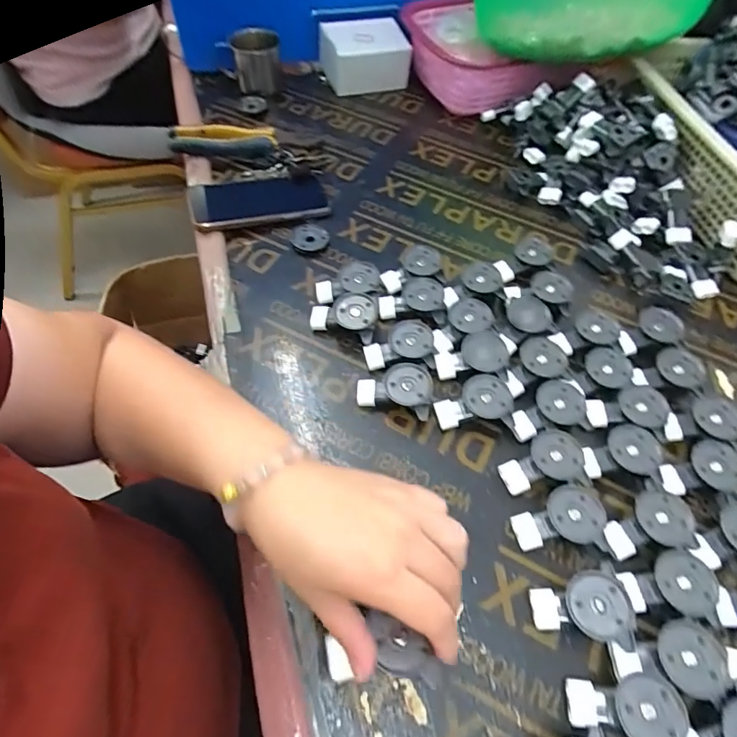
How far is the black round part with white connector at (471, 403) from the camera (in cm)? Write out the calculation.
Endpoints: (433, 410), (512, 394)
Real size: about 7.3 cm
Size in the image = sqrt((512 - 433)^2 + (410 - 394)^2) = 81 px
Focal length: about 480 px
Distance from the camera = focal length * real size / size in the image = 480 * 7.3 / 81 = 43.3 cm
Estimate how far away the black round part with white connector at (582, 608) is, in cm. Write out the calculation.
Endpoints: (530, 607), (633, 607)
Real size: about 7.4 cm
Size in the image = 633 - 530 = 103 px
Distance from the camera = focal length * real size / size in the image = 480 * 7.4 / 103 = 34.5 cm
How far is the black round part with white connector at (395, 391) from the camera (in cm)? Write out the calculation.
Endpoints: (356, 392), (433, 392)
Real size: about 7.1 cm
Size in the image = 433 - 356 = 77 px
Distance from the camera = focal length * real size / size in the image = 480 * 7.1 / 77 = 44.3 cm
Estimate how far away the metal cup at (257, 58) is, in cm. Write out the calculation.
Endpoints: (254, 27), (254, 94)
Real size: about 10.0 cm
Size in the image = 94 - 27 = 67 px
Distance from the camera = focal length * real size / size in the image = 480 * 10.0 / 67 = 71.6 cm
